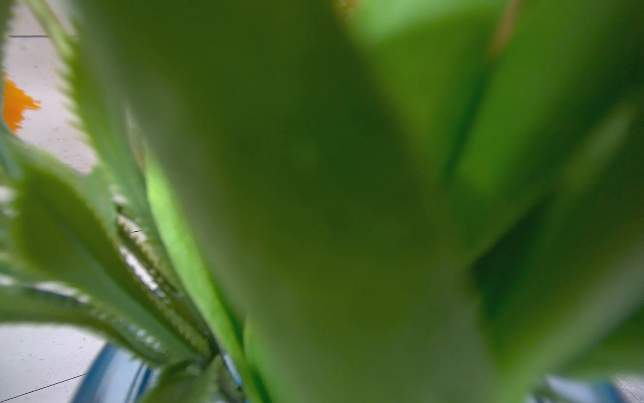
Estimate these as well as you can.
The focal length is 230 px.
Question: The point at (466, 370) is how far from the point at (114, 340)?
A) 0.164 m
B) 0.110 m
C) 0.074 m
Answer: B

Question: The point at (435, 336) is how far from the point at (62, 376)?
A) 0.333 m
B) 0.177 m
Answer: A

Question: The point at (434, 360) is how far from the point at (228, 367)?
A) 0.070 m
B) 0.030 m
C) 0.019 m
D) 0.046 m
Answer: A

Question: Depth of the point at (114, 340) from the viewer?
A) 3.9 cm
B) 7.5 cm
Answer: B

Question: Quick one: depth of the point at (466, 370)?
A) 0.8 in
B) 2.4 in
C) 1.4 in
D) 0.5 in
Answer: B

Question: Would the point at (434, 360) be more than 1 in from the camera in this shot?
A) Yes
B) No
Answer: A

